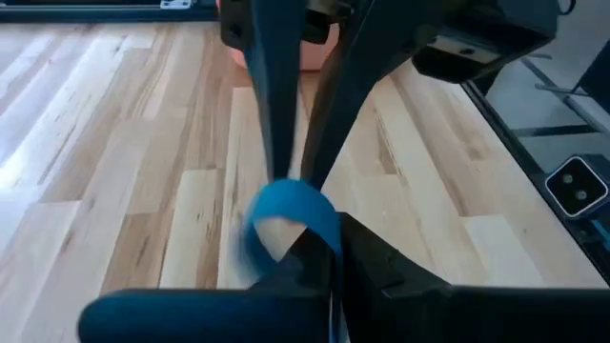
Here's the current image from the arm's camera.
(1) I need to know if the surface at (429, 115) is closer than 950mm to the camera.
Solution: yes
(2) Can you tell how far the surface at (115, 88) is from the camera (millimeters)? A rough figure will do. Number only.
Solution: 401
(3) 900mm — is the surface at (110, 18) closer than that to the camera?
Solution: yes
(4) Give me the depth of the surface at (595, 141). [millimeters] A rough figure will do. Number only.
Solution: 1604
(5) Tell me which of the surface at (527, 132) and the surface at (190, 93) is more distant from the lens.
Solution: surface at (527, 132)
